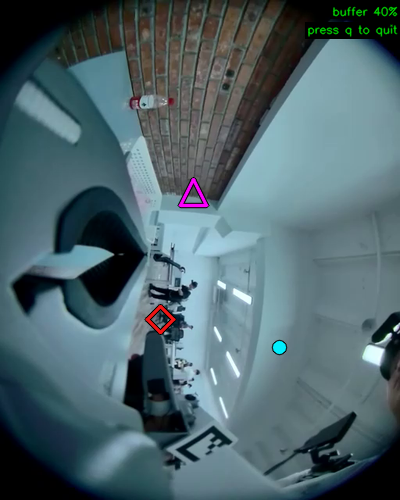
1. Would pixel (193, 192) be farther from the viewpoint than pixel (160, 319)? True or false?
false
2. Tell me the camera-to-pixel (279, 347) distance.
about 1.32 m
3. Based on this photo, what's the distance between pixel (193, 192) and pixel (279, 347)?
about 2.46 m
